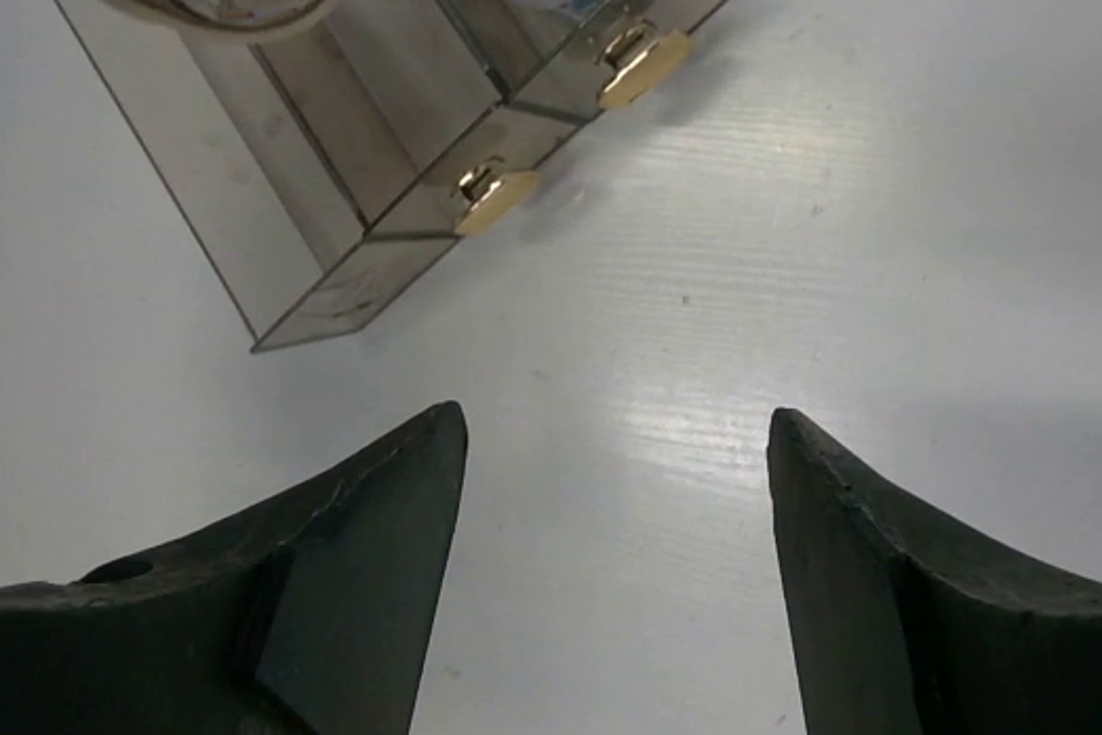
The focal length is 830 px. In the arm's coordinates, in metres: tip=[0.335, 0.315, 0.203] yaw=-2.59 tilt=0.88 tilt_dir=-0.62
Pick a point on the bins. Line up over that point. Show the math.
Bins: pixel (310, 224)
Where the gripper would land: (840, 333)
Gap right in the picture ≈ -0.256 m
Gap up in the picture ≈ 0.044 m
Picture right, in the arm's axes = (cos(yaw), sin(yaw)) = (cos(-2.59), sin(-2.59)) = (-0.852, -0.524)
Picture up, in the arm's axes = (-sin(yaw), cos(yaw)) = (0.524, -0.852)
Move = gap right * picture right + gap up * picture up = -0.256 * (-0.852, -0.524) + 0.044 * (0.524, -0.852) = (0.241, 0.097) m
Goal = tip + move = (0.335, 0.315) + (0.241, 0.097) = (0.576, 0.412) m
Length of the move = sqrt(0.241^2 + 0.097^2) = 0.260 m
Lined up already (within 0.02 m)? 0.260 >= 0.02, so no
